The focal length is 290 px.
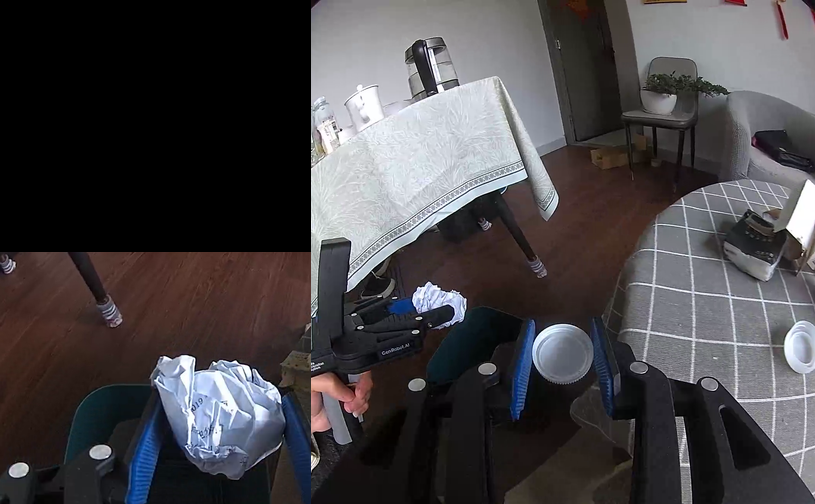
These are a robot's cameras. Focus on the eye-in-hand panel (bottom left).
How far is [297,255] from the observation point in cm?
89.7

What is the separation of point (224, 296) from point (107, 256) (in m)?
0.440

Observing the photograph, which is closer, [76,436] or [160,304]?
[76,436]

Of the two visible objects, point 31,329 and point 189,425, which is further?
point 31,329

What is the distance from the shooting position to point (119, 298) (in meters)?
0.836

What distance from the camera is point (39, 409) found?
669 millimetres

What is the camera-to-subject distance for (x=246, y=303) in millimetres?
790

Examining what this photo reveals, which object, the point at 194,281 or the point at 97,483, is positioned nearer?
the point at 97,483

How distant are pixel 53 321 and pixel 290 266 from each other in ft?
2.616

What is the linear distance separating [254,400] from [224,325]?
67.3cm

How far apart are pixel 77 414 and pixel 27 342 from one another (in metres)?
0.528

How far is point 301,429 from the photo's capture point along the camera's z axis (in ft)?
0.295

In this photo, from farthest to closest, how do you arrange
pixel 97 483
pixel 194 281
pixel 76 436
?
1. pixel 194 281
2. pixel 76 436
3. pixel 97 483

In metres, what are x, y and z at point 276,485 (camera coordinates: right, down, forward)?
(0.231, 0.232, 0.532)

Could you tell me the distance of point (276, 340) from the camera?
715mm

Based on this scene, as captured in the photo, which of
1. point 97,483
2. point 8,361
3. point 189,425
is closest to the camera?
point 97,483

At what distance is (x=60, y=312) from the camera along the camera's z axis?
82.2 cm

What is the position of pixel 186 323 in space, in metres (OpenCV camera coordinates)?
(0.081, -0.146, 0.768)

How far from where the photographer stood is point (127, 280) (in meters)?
0.871

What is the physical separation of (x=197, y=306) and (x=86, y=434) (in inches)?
21.61

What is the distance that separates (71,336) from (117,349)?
14.4 cm

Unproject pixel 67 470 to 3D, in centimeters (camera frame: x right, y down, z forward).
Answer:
(-2.7, 2.8, 8.1)

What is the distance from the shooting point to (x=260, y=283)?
0.828m
